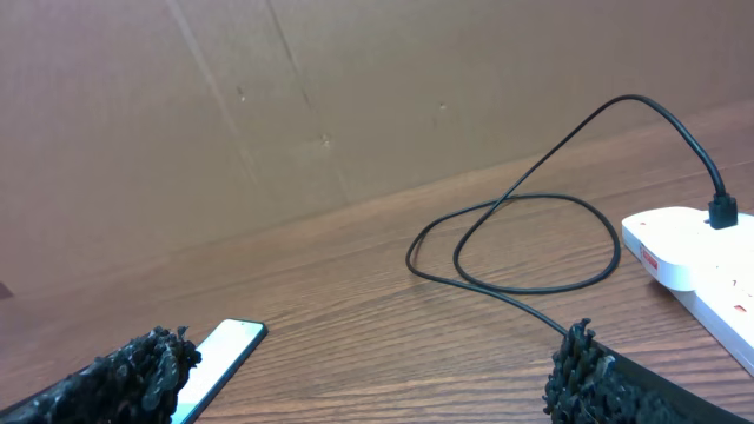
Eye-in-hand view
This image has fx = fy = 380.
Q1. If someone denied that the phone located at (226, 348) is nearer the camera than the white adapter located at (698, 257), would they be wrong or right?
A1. right

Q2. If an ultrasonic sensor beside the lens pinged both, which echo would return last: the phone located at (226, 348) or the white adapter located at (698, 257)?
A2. the phone

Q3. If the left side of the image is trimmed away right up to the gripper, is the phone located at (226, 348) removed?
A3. yes

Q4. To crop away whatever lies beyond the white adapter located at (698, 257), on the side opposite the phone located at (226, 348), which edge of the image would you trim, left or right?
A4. right

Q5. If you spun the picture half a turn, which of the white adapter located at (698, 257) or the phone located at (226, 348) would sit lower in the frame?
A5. the white adapter

